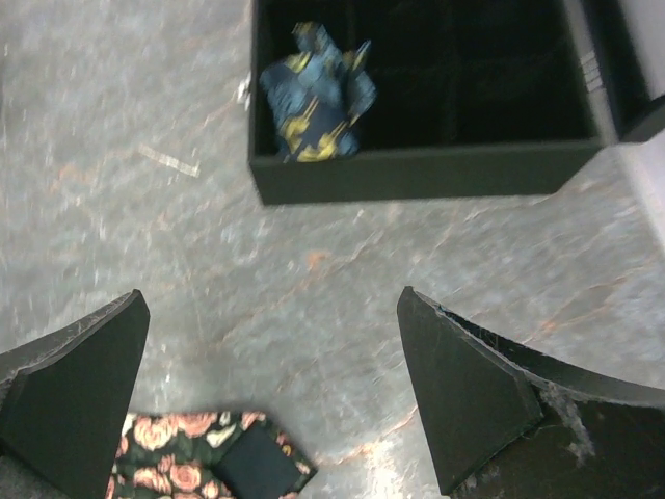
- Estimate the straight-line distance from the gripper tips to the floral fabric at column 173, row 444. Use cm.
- 23.4 centimetres
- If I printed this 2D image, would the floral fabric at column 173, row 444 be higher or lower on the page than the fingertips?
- lower
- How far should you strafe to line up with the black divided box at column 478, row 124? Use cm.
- right: 17.0 centimetres
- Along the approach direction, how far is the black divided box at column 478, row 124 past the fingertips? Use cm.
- 23.5 centimetres
